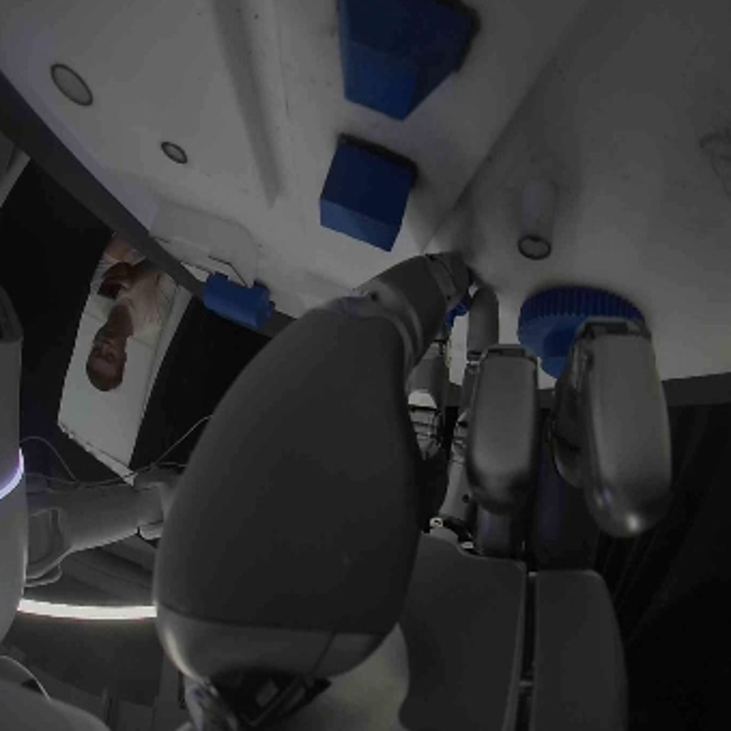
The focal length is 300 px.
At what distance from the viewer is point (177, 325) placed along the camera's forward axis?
1.382 metres

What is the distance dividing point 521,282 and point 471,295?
29mm

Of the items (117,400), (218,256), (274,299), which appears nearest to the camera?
(218,256)

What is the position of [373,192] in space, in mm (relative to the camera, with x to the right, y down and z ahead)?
(2, -35, 68)

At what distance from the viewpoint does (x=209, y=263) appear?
17.6 centimetres

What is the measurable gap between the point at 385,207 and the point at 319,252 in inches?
3.82

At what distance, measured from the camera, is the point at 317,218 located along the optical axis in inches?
4.38

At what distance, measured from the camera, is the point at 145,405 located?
133.4cm

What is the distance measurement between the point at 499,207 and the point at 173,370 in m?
1.691

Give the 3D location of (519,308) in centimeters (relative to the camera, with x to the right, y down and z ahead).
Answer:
(7.9, -2.3, 13.7)

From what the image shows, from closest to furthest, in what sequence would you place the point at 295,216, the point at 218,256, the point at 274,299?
the point at 295,216
the point at 218,256
the point at 274,299

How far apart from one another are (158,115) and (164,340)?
1.630m

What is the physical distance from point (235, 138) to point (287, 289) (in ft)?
0.549

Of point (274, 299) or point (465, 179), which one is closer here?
point (465, 179)

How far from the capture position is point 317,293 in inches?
7.62

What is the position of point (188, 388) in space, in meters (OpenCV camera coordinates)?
(-0.940, 0.098, 1.384)

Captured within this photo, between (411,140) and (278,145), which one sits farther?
(278,145)

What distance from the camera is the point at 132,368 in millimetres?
1216

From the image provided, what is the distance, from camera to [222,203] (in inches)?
5.48

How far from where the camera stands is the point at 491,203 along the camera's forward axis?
0.083 m

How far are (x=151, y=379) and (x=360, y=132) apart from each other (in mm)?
1721

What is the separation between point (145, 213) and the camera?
0.184 m
